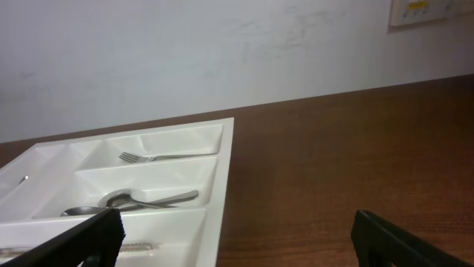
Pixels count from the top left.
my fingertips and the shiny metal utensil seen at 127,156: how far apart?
17.5 in, roughly.
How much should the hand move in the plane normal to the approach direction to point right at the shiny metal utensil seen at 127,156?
Move the gripper 8.6 in to the left and 6.8 in down.
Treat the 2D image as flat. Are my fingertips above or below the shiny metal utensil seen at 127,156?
The fingertips appear below the shiny metal utensil seen at 127,156 in the 2D image.
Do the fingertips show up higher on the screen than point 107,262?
Yes.
